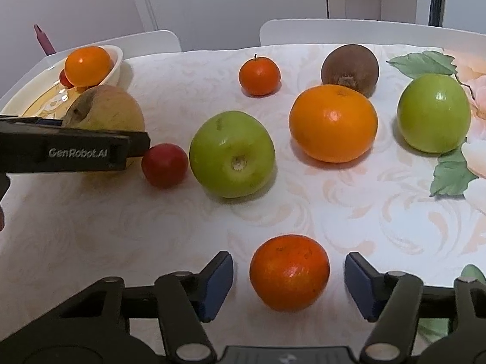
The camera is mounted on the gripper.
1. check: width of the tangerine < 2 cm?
no
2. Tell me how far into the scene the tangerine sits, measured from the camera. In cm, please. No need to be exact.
13
